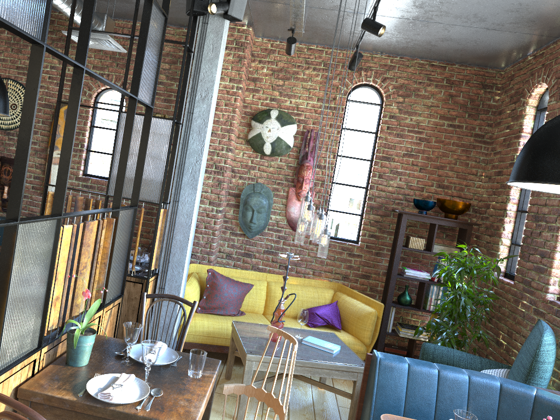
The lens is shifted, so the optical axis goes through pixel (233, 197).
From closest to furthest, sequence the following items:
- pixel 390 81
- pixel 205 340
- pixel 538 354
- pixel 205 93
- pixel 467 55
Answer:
1. pixel 538 354
2. pixel 205 93
3. pixel 205 340
4. pixel 467 55
5. pixel 390 81

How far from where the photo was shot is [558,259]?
357 centimetres

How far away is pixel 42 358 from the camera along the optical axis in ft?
7.17

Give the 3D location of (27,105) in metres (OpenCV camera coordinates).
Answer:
(-0.76, -0.34, 1.77)

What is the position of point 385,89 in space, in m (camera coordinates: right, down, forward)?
(1.64, -1.17, 5.24)

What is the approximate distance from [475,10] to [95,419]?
3858 mm

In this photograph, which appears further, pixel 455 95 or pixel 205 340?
pixel 455 95

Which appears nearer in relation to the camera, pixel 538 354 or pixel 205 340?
pixel 538 354

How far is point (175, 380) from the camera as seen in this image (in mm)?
2282

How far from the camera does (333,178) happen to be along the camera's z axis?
541 cm

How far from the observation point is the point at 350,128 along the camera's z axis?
5.38m

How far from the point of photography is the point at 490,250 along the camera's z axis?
467 centimetres

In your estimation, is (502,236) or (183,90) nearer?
(183,90)

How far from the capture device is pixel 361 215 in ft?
17.7

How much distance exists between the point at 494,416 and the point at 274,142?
131 inches

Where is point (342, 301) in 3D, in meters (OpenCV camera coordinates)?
(1.13, 1.08, 5.02)

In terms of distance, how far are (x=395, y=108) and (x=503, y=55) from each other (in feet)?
3.61

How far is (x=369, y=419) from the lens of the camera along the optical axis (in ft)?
9.03

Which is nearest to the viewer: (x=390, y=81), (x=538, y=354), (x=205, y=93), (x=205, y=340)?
(x=538, y=354)

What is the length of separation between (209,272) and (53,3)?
2777 mm

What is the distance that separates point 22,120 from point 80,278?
102 centimetres

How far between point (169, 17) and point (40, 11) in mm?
3744

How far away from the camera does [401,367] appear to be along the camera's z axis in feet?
9.18
